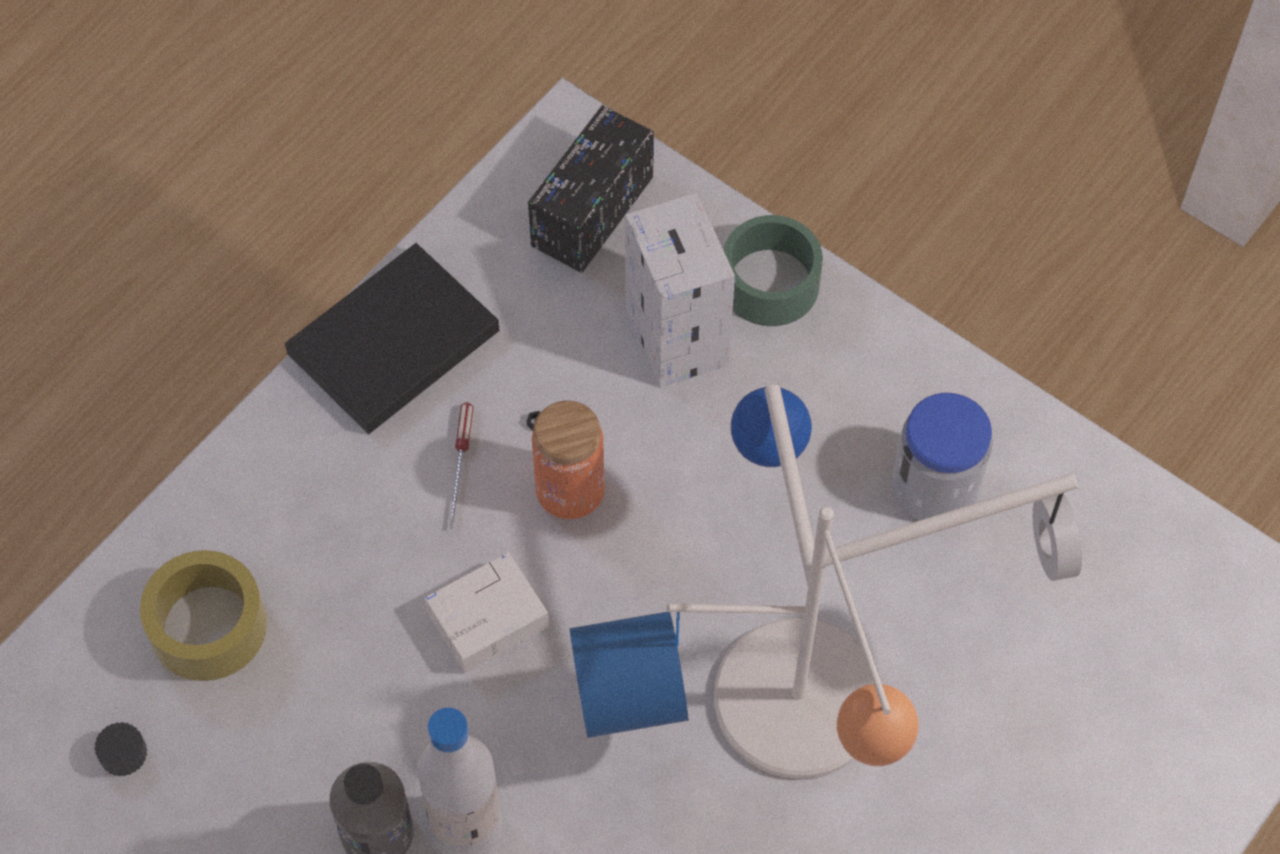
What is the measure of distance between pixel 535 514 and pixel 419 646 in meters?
0.161

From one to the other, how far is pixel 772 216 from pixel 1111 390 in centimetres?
100.8

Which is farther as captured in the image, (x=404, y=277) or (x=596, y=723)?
(x=404, y=277)

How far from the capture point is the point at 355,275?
10.623ft

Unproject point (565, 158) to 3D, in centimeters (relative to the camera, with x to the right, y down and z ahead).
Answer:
(-6.9, -25.0, 227.9)

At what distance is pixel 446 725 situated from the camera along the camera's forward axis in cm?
185.0

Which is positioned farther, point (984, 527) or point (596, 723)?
point (984, 527)

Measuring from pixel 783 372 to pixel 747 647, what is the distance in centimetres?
28.4

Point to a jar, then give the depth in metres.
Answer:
[568, 459], 2.087 metres

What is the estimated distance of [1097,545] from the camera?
217.7cm

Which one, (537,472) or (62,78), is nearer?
(537,472)

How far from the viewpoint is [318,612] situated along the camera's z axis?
84.48 inches

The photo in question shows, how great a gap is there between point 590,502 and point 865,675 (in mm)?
286

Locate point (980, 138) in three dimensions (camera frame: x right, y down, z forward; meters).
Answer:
(0.465, -0.394, 3.342)

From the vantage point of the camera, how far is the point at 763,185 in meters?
3.306

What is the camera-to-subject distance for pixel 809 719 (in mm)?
2084

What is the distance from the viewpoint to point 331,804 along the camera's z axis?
6.462 feet

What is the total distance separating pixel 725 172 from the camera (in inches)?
130.54
